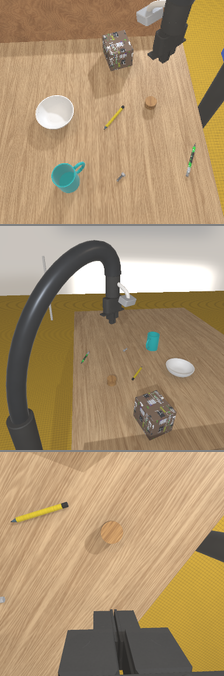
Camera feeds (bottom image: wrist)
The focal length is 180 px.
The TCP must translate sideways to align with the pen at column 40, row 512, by 11.3 cm to the left.
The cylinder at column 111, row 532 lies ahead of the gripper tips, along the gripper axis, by 25.8 cm.
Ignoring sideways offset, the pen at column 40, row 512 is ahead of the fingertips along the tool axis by 27.8 cm.
